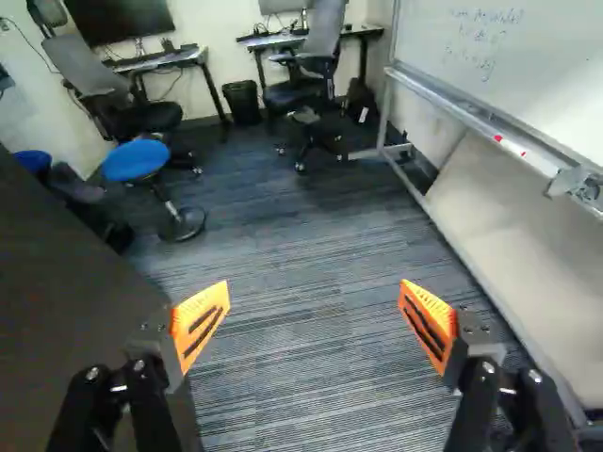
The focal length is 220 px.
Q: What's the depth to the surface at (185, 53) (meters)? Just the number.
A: 2.076
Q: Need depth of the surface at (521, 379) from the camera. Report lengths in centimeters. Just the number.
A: 10.0
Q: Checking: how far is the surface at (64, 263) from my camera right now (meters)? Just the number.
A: 0.569
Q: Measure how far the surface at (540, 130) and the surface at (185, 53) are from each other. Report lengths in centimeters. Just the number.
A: 273.4
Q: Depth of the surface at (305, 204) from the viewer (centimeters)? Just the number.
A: 161.8
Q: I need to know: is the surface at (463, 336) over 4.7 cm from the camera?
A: Yes.
